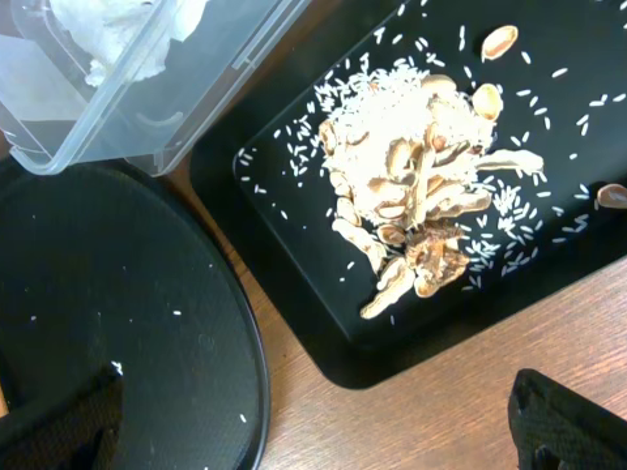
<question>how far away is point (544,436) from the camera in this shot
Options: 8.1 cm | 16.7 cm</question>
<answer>8.1 cm</answer>
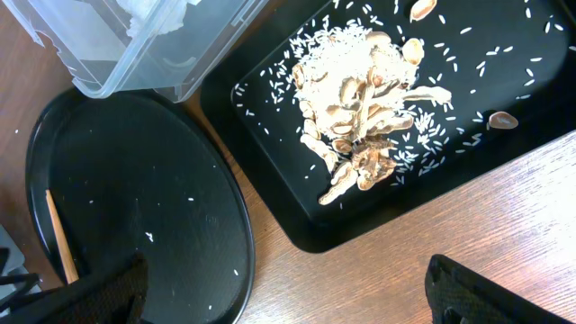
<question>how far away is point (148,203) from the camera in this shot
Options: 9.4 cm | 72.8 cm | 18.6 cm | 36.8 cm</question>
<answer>36.8 cm</answer>
